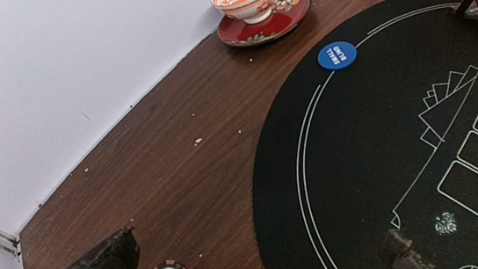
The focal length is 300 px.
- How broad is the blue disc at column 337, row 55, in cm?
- Roughly 4.7 cm.
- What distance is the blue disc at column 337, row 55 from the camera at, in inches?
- Roughly 13.6 in.
